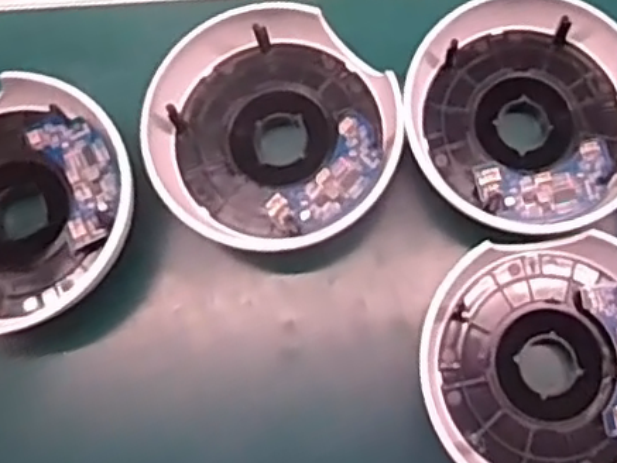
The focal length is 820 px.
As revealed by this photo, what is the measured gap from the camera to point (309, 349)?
0.391 meters

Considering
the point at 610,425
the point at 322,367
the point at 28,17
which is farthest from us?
the point at 28,17

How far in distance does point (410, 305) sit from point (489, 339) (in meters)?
0.043

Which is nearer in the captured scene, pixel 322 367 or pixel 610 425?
pixel 610 425

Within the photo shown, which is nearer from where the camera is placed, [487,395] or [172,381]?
[487,395]

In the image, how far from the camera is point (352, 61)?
402 mm

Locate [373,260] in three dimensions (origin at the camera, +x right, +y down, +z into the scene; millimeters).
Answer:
(32, 14, 402)

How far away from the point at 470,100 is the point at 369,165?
0.061m

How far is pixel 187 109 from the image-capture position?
1.322ft

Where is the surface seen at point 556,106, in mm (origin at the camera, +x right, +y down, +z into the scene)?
(124, -62, 394)

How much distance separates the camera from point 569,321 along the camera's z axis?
369mm

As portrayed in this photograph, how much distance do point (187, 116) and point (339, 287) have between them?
0.111m

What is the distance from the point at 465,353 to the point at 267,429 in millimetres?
99

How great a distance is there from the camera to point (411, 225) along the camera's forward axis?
1.322ft

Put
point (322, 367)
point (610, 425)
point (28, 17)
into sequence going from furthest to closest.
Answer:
point (28, 17) > point (322, 367) > point (610, 425)

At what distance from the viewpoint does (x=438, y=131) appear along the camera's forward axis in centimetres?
39.3

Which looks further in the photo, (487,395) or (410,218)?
(410,218)

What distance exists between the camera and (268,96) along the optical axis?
0.405m

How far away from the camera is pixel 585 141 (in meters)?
0.378

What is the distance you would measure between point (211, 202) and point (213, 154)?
0.024 meters

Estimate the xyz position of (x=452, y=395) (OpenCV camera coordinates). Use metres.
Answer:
(0.065, 0.073, 0.369)

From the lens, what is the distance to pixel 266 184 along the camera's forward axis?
1.289 ft

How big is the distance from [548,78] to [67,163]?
234 millimetres
